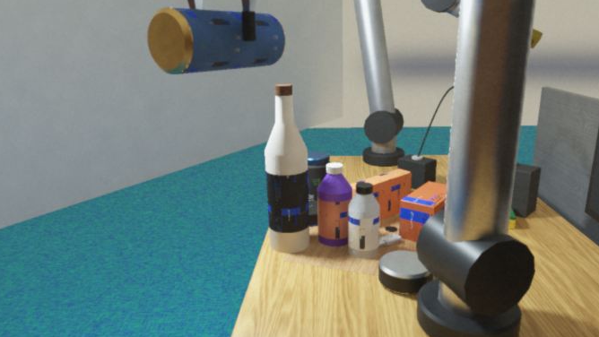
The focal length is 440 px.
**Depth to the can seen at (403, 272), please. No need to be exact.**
66 centimetres

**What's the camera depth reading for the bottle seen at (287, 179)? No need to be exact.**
76 centimetres

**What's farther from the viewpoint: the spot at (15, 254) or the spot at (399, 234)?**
the spot at (15, 254)

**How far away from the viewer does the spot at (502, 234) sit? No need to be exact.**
52 centimetres

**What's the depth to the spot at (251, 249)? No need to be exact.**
239 centimetres

